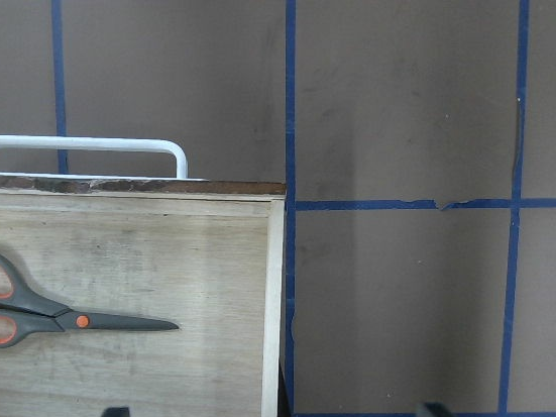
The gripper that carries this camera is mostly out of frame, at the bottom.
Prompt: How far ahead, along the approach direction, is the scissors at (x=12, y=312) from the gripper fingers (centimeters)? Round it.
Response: 24 cm

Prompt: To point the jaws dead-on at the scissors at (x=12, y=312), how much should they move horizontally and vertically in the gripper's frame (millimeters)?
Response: left: 202 mm; down: 23 mm

